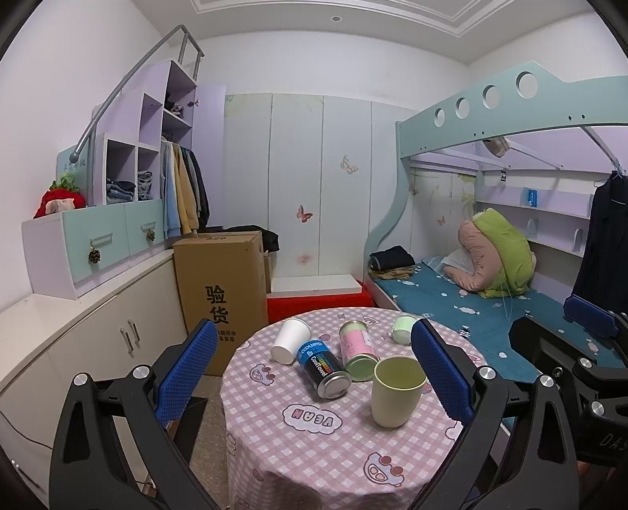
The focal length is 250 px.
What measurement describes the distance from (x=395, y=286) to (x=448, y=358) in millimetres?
1636

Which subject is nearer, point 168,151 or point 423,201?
point 168,151

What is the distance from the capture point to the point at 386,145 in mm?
1818

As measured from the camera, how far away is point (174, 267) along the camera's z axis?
1.16 meters

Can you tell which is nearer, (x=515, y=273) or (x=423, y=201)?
(x=515, y=273)

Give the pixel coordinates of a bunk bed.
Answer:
(494, 303)

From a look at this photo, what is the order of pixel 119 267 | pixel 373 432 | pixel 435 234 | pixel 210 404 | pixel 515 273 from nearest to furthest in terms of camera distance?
pixel 373 432 → pixel 119 267 → pixel 210 404 → pixel 515 273 → pixel 435 234

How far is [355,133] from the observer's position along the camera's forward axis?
1.77 m

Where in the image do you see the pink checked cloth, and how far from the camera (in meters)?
(314, 454), 0.265 meters

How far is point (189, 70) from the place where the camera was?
56.74 inches

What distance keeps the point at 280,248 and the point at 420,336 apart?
184.4 centimetres

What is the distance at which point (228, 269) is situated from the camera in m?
1.16

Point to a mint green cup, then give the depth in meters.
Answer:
[404, 330], 0.521 meters

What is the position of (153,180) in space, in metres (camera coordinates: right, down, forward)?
(-0.907, -0.415, 1.132)

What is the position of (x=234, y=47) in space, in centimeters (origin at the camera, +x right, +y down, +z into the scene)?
(-67.9, -177.2, 146.1)

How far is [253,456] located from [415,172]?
6.983 feet

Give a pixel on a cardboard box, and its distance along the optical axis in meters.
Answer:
(222, 290), 1.189 meters

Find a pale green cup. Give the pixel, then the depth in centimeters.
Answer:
(396, 392), 27.4 centimeters

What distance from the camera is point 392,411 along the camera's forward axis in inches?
11.30

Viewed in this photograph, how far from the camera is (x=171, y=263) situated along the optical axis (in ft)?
3.69

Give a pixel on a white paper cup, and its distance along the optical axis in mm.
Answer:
(290, 340), 487 mm

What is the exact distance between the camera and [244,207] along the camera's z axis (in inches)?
71.10

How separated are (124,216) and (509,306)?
2.12 m
